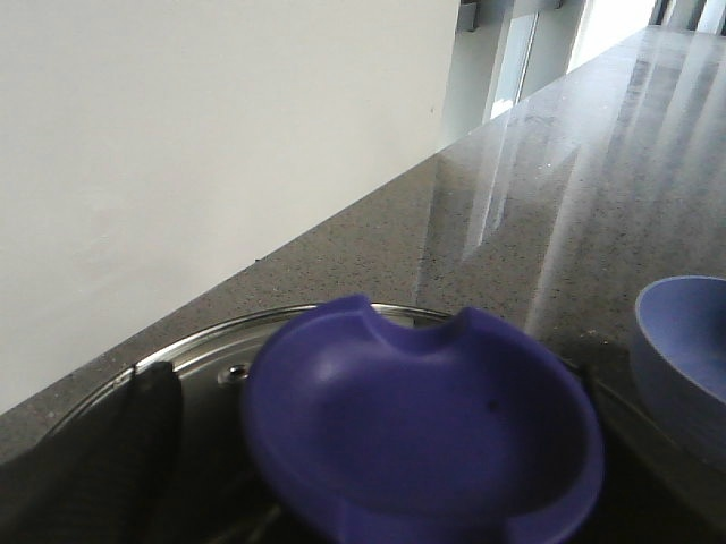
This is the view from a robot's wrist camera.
Q: need distance point x=159, y=354 to point x=9, y=427
a. 12.4cm
b. 37.4cm
c. 21.6cm
A: c
Q: Range to point x=231, y=338?
a. 35.7cm
b. 17.0cm
A: b
Q: What distance separates point x=418, y=207 from the camera?
a. 220.4cm
b. 114.9cm
c. 31.2cm
d. 59.9cm
A: d
Q: Can you measure point x=231, y=338 to point x=152, y=227?
a. 38.0cm
b. 23.3cm
A: b
